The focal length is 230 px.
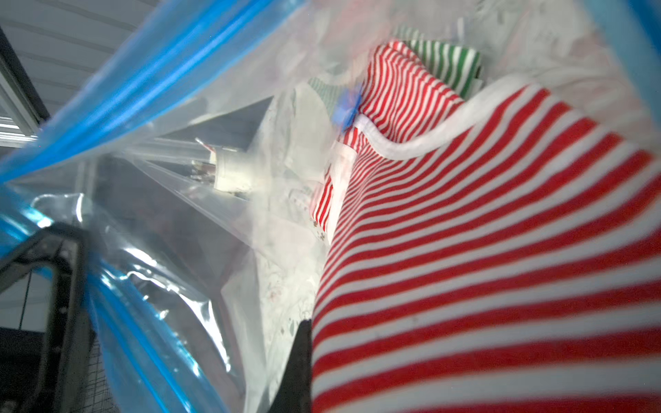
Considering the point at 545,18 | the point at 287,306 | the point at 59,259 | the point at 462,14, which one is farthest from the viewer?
the point at 287,306

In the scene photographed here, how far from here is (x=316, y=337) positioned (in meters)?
0.083

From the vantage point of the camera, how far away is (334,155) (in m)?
0.228

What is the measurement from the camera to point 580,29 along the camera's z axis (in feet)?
0.443

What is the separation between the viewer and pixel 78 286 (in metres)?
0.096

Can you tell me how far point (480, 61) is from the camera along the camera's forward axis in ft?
0.578

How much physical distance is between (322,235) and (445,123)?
0.556 feet

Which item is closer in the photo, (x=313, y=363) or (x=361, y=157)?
(x=313, y=363)

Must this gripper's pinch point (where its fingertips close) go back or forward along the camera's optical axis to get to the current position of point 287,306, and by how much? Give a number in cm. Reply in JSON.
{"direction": "forward", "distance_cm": 24.3}

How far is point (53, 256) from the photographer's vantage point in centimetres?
9.0

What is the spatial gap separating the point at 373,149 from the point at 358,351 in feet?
0.453

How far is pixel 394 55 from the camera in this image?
0.177 meters

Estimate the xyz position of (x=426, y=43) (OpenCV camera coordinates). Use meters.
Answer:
(0.080, -0.112, 0.174)

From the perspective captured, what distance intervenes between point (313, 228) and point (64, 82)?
22.43 inches

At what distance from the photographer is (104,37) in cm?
39.1

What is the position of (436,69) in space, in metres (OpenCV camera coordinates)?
(0.084, -0.091, 0.169)

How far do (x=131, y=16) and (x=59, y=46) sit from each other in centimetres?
14.3

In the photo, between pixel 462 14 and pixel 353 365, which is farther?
pixel 462 14

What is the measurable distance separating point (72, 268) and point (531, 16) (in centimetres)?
28.5

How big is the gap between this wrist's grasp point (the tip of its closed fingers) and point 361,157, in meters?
0.133

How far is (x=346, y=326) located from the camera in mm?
81

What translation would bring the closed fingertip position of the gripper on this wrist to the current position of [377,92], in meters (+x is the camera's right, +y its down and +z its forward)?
(0.046, -0.135, 0.095)

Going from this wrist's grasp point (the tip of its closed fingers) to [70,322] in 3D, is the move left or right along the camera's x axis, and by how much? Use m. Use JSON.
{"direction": "left", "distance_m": 0.100}

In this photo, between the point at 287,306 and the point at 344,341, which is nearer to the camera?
the point at 344,341

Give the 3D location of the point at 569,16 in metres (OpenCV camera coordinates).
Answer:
(0.150, -0.104, 0.139)

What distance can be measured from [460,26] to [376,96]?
0.087 m

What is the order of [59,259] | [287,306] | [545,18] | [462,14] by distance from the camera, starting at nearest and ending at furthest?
1. [59,259]
2. [545,18]
3. [462,14]
4. [287,306]
